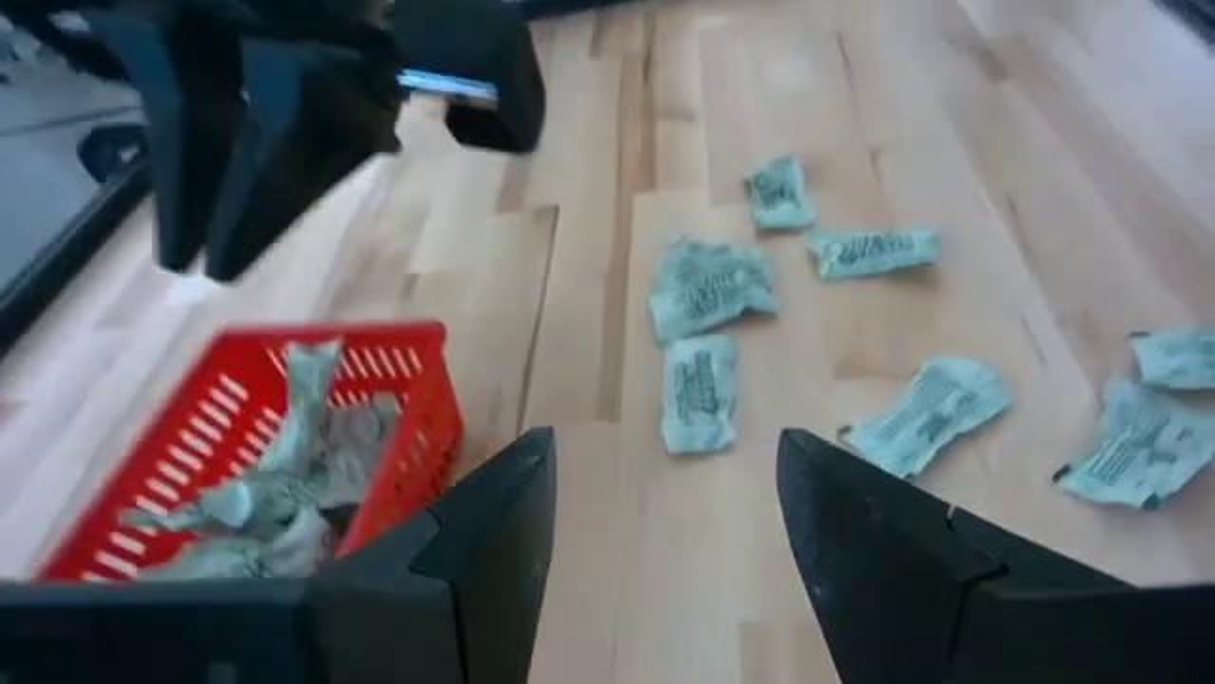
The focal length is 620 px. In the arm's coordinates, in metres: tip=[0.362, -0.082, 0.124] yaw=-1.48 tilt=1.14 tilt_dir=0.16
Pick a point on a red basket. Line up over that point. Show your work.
Red basket: at (209, 434)
Where the gripper would land: (703, 669)
Offset right in the picture: about -0.192 m
Offset up in the picture: about 0.089 m
Picture right, in the arm's axes = (cos(yaw), sin(yaw)) = (cos(-1.48), sin(-1.48)) = (0.091, -0.996)
Picture up, in the arm's axes = (-sin(yaw), cos(yaw)) = (0.996, 0.091)
Move = offset right * picture right + offset up * picture up = -0.192 * (0.091, -0.996) + 0.089 * (0.996, 0.091) = (0.071, 0.199) m
New position = tip + move = (0.362, -0.082) + (0.071, 0.199) = (0.433, 0.117) m
Distance to move = sqrt(0.071^2 + 0.199^2) = 0.211 m
Already lined up (within 0.02 m)? 0.211 >= 0.02, so no
